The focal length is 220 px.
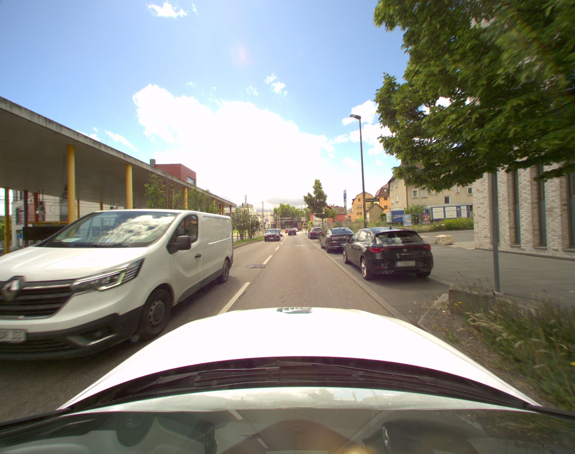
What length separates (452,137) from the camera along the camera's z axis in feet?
7.64

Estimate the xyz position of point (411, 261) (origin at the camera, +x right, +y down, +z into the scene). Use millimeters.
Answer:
(3022, 897, 5401)

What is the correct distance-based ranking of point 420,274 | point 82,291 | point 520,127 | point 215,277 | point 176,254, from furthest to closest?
point 420,274, point 215,277, point 176,254, point 82,291, point 520,127

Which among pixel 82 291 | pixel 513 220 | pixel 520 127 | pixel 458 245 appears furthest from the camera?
pixel 458 245

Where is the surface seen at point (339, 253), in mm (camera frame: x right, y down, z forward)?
(2628, 1519, 11873)

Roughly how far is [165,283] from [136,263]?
52cm

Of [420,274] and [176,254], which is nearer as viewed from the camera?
[176,254]

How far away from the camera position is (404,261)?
5.41 meters

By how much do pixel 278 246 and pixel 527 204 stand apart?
14.5m

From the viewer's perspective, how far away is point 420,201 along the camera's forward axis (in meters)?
37.9

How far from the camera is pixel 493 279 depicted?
529cm

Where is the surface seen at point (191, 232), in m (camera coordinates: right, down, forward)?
(-2.26, 0.16, 4.87)

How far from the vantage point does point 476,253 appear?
30.7 ft

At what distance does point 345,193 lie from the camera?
1641 cm

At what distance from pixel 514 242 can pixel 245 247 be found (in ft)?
49.7

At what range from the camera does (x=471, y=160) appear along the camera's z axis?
8.93 ft

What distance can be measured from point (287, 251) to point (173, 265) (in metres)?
10.6

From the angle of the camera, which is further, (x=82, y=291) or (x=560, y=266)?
(x=560, y=266)

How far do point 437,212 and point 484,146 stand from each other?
38.3 meters

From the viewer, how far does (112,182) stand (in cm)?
1540

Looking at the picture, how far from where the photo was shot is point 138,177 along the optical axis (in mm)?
14333

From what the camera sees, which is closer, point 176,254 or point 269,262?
point 176,254

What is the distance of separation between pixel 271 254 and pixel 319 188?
1033 cm
